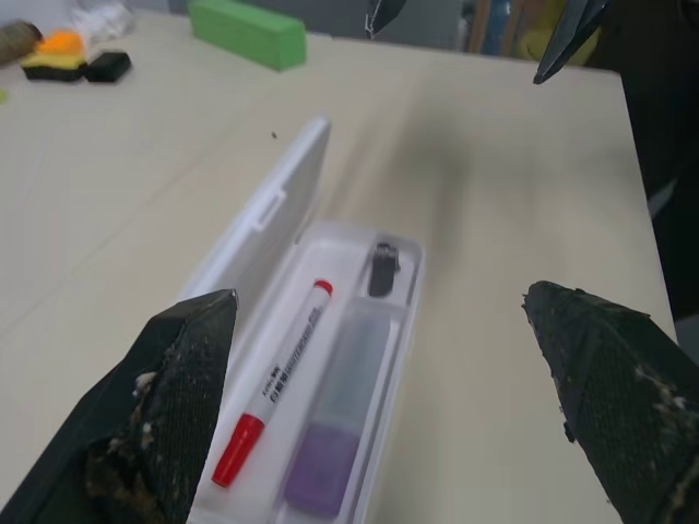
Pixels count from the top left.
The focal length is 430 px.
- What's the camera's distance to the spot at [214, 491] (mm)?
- 204 mm
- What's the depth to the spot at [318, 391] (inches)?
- 9.3 in
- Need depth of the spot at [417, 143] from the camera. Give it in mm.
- 431 mm
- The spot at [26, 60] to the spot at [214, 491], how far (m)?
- 0.658 m
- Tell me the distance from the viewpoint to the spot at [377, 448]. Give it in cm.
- 22.0 cm
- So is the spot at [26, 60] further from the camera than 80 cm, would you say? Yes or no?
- No
